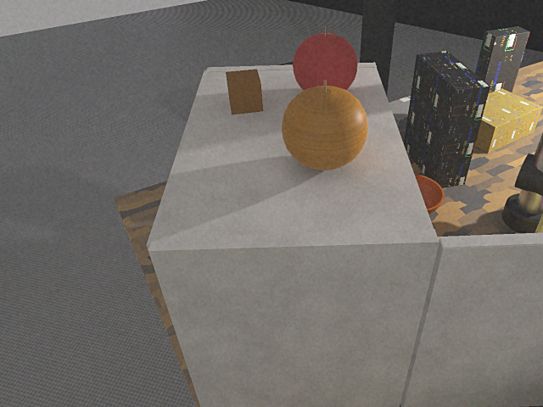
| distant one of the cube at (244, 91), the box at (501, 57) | box |
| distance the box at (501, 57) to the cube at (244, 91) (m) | 0.723 |
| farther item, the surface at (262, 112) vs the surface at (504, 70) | surface at (504, 70) |
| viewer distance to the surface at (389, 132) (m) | 0.483 |
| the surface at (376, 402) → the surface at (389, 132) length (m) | 0.306 |
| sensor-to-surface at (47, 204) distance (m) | 2.341 |
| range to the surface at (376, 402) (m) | 0.520 |
